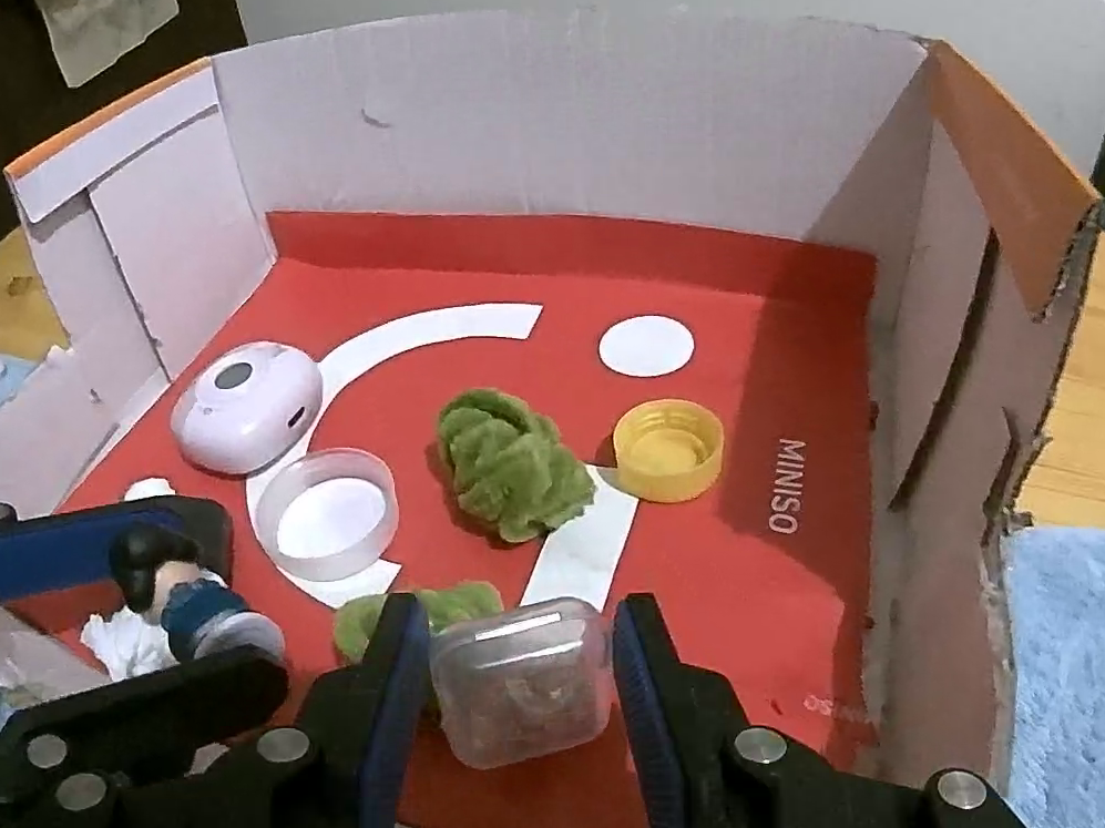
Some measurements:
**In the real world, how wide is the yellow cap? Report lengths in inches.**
About 1.2 inches.

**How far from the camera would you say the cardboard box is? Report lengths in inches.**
About 7.4 inches.

